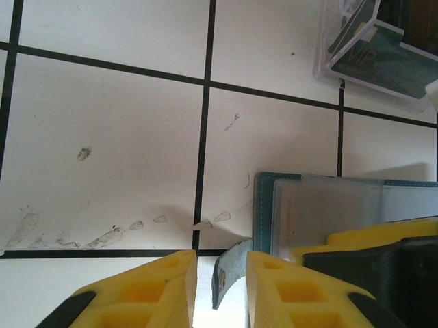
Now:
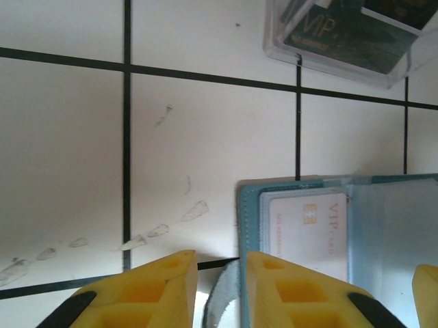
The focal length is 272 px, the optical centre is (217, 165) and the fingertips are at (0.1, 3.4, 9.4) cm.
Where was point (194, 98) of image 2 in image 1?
[256, 110]
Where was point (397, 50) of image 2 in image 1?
[429, 78]
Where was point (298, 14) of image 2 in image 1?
[345, 46]
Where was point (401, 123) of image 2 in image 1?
[432, 142]
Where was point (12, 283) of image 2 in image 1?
[110, 245]
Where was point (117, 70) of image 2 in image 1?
[199, 84]
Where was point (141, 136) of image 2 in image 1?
[214, 137]
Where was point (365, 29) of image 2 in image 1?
[401, 60]
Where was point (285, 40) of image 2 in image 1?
[332, 67]
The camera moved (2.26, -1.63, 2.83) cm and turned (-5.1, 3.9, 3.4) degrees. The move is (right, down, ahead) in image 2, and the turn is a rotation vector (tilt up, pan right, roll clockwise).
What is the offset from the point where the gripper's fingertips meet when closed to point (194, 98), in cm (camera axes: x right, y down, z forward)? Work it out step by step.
In image 1: (256, 110)
Lens distortion: small
Without the rotation = (256, 110) rotated by (5.1, -3.9, -3.4) degrees = (234, 83)
Shift in x = 234 − 194 = 40 px
Pixels from centre = 234 − 217 = 17 px
Depth = (focal length × move right − pixels from centre × move ahead) ÷ shift = (272 × 2.26 − 17 × 2.83) ÷ 40 = (614.72 − 48.11) ÷ 40 = 566.61 ÷ 40 = 14.2 cm
Right of the camera = (x − centre x) × depth ÷ focal length = (194 − 217) × 14.2 ÷ 272 = -1.2 cm
Down from the camera = (y − centre y) × depth ÷ focal length = (98 − 165) × 14.2 ÷ 272 = -3.5 cm
From the fingertips = (right, down, depth) − fingertips = (-1.2, -3.5, 14.2) − (0.1, 3.4, 9.4) = (-1.3, -6.9, 4.8) cm
Is that point where the fingertips would close? no
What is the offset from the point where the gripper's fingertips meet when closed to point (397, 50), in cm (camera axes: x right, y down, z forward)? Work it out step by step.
In image 1: (429, 78)
Lens distortion: small
Without the rotation = (429, 78) rotated by (5.1, -3.9, -3.4) degrees = (401, 44)
Shift in y = 44 − 50 = -6 px, too small to triangulate
Depth by eye ≈ 16.4 cm
Right of the camera ≈ 11.0 cm
Down from the camera ≈ -7.0 cm
From the fingertips = (right, down, depth) − fingertips = (11.0, -7.0, 16.4) − (0.1, 3.4, 9.4) = (10.9, -10.4, 7.0) cm
Is that point where the fingertips would close? no
